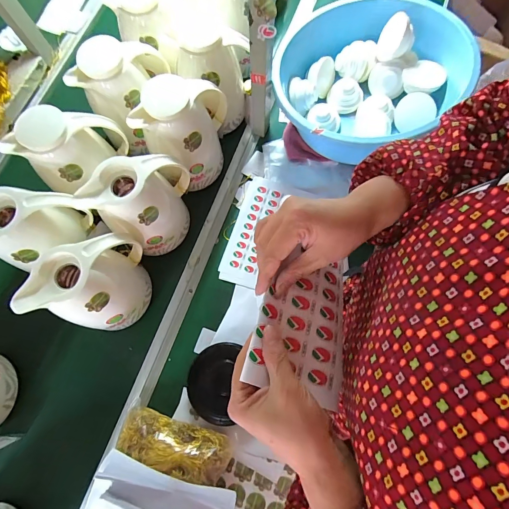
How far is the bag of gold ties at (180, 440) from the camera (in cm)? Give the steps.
Edge pixels: (121, 429), (227, 466)
True span ~ 18.4 cm
Apparent span = sqrt((227 - 121)**2 + (466 - 429)**2) = 112 px
Focal length ~ 310 px
Distance from the camera = focal length * true span / apparent span = 310 * 18.4 / 112 = 50.9 cm
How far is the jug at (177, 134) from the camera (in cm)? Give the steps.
Edge pixels: (189, 78), (189, 192)
True span ~ 21.8 cm
Apparent span = 192 - 78 = 114 px
Distance from the camera = focal length * true span / apparent span = 310 * 21.8 / 114 = 59.3 cm
